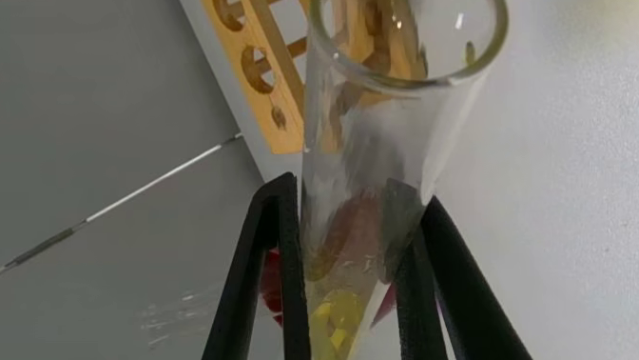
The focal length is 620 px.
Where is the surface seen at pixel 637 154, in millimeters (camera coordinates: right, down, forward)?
(132, -10, 261)

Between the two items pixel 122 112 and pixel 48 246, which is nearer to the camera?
pixel 48 246

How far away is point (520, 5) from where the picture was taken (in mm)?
268

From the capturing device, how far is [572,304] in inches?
12.81

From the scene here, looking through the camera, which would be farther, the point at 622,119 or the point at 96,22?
the point at 96,22

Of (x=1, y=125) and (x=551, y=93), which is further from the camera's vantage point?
(x=1, y=125)

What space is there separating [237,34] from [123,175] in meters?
0.219

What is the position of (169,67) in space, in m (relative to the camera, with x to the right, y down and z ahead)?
(-0.116, -0.086, 0.475)

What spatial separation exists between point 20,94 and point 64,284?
5.33 inches

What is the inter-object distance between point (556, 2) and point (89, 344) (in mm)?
373

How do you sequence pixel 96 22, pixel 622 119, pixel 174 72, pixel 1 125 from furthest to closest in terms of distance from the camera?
pixel 174 72
pixel 96 22
pixel 1 125
pixel 622 119

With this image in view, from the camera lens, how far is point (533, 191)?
1.019 ft

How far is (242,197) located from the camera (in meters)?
0.509

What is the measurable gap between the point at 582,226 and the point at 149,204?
0.306 meters

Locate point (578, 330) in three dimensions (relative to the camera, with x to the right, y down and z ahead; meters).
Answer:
(0.139, 0.082, 0.332)

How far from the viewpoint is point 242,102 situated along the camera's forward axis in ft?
1.563

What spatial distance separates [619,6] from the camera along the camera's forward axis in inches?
9.41

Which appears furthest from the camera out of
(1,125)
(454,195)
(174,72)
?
(174,72)

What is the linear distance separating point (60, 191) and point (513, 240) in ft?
1.000

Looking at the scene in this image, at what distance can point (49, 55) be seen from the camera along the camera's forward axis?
1.396ft

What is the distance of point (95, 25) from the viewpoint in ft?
1.454

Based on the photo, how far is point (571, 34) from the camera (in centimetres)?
25.8

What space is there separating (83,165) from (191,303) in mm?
136
